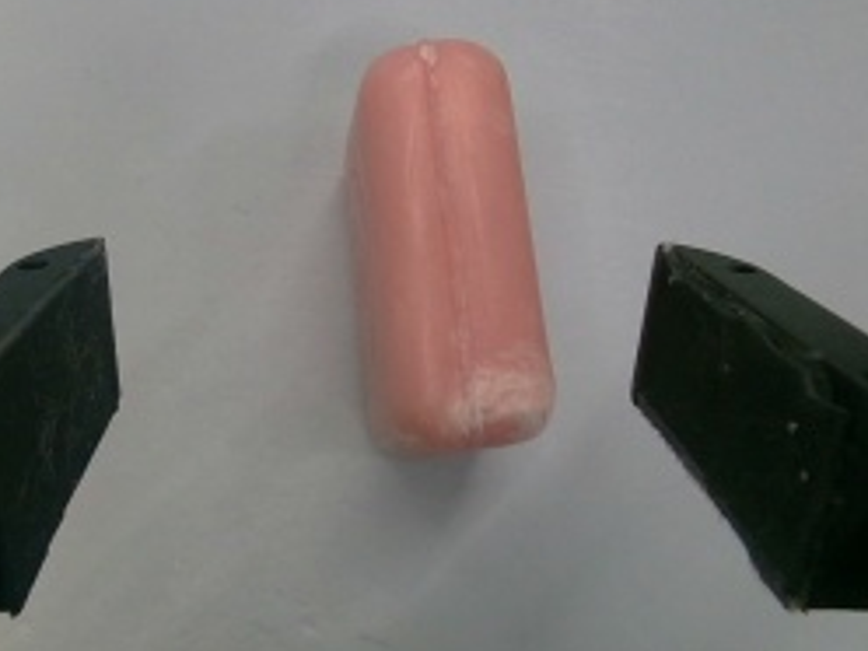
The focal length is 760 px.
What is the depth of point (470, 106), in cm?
14.0
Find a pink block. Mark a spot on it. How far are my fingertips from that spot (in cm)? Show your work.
Where the fingertips would meet: at (362, 275), depth ≈ 10.8 cm
Pink block: at (460, 383), depth ≈ 12.9 cm
Forward = object depth − fingertip depth = 12.9 − 10.8 = 2.1 cm
Right of the fingertips ≈ 1.8 cm
Down from the fingertips ≈ 1.7 cm
Total distance = √(forward² + right² + down²) = √(2.1² + 1.8² + 1.7²) = 3.2 cm
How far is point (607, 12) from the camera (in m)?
0.21
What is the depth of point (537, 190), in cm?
19.6
